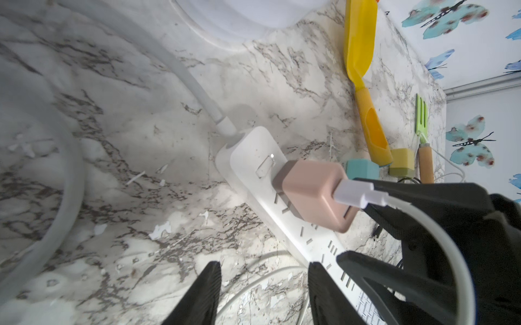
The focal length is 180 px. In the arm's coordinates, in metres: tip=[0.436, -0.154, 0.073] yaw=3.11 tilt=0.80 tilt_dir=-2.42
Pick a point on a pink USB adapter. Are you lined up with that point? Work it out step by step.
Pink USB adapter: pixel (313, 191)
Going straight down, the gripper lands at: (218, 238)
Error right in the image ≈ 0.031 m
Error up in the image ≈ 0.036 m
Image right, in the arm's axes = (cos(yaw), sin(yaw)) = (cos(3.11), sin(3.11)) = (-1.000, 0.032)
Image up, in the arm's axes = (-sin(yaw), cos(yaw)) = (-0.032, -1.000)
Move = error right · image right + error up · image up = 0.031 · (-1.000, 0.032) + 0.036 · (-0.032, -1.000) = (-0.032, -0.035) m
Target = tip + move = (0.436, -0.154) + (-0.032, -0.035) = (0.404, -0.189) m
Length of the move = √((-0.032)² + (-0.035)²) = 0.047 m
Lined up (within 0.02 m)? 0.047 ≥ 0.02, so no
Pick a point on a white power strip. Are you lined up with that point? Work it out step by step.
White power strip: pixel (253, 158)
Going straight down, the gripper lands at: (218, 238)
Error right in the image ≈ 0.012 m
Error up in the image ≈ 0.056 m
Image right, in the arm's axes = (cos(yaw), sin(yaw)) = (cos(3.11), sin(3.11)) = (-1.000, 0.032)
Image up, in the arm's axes = (-sin(yaw), cos(yaw)) = (-0.032, -1.000)
Move = error right · image right + error up · image up = 0.012 · (-1.000, 0.032) + 0.056 · (-0.032, -1.000) = (-0.014, -0.056) m
Target = tip + move = (0.436, -0.154) + (-0.014, -0.056) = (0.422, -0.210) m
Length of the move = √((-0.014)² + (-0.056)²) = 0.058 m
Lined up (within 0.02 m)? 0.058 ≥ 0.02, so no
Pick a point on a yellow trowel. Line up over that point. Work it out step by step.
Yellow trowel: pixel (363, 42)
Going straight down, the gripper lands at: (218, 238)
Error right in the image ≈ 0.182 m
Error up in the image ≈ 0.204 m
Image right, in the arm's axes = (cos(yaw), sin(yaw)) = (cos(3.11), sin(3.11)) = (-1.000, 0.032)
Image up, in the arm's axes = (-sin(yaw), cos(yaw)) = (-0.032, -1.000)
Move = error right · image right + error up · image up = 0.182 · (-1.000, 0.032) + 0.204 · (-0.032, -1.000) = (-0.189, -0.198) m
Target = tip + move = (0.436, -0.154) + (-0.189, -0.198) = (0.247, -0.352) m
Length of the move = √((-0.189)² + (-0.198)²) = 0.274 m
Lined up before moving (within 0.02 m)? 0.274 ≥ 0.02, so no
